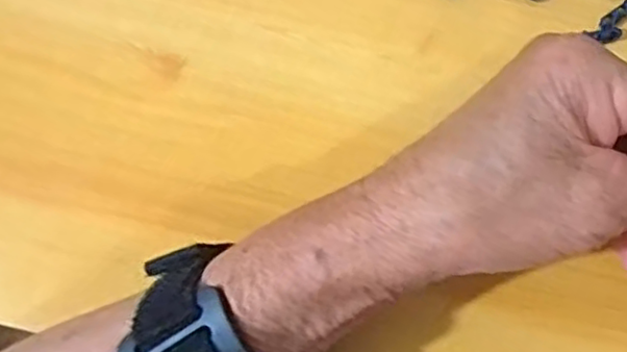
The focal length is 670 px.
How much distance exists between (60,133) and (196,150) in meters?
0.06

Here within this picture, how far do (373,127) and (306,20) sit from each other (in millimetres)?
55

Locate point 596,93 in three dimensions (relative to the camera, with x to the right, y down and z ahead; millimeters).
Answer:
(83, -24, 187)

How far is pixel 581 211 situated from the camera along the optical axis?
7.42 inches

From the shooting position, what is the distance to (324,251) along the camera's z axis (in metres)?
0.21

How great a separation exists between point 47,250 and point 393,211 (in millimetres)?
155

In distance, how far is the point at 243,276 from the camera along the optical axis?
0.717 ft

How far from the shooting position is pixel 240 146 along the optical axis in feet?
0.93

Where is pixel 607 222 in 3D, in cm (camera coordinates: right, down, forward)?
(8.7, 1.5, 18.9)

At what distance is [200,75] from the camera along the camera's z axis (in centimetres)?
29.2

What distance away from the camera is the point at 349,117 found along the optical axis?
0.28 m

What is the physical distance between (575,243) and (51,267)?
20.0 cm

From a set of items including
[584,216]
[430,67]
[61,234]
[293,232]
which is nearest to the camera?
[584,216]

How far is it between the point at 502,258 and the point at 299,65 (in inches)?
4.98

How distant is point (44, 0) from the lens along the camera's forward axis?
0.31 m

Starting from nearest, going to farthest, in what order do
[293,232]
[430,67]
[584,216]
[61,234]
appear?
[584,216] < [293,232] < [430,67] < [61,234]

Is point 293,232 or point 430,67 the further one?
point 430,67

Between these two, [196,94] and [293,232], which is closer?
[293,232]

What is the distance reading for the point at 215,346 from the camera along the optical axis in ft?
0.71

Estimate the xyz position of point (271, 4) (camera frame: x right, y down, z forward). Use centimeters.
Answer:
(-1.6, -7.2, 29.1)

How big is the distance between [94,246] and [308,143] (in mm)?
89

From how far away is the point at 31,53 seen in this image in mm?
308

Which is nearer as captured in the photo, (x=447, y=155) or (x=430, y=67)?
(x=447, y=155)
